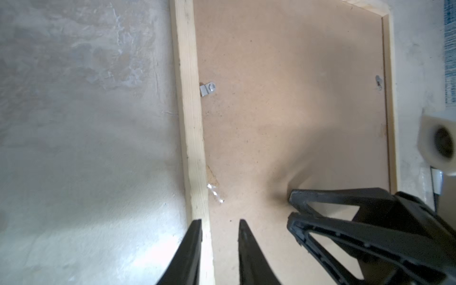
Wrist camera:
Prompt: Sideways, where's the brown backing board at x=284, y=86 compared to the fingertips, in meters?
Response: 0.072 m right

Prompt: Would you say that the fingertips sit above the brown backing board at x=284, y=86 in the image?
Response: no

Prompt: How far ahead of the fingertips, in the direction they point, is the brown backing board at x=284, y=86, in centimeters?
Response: 11.4 cm

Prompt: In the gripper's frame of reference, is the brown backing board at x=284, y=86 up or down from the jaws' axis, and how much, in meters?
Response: 0.057 m up

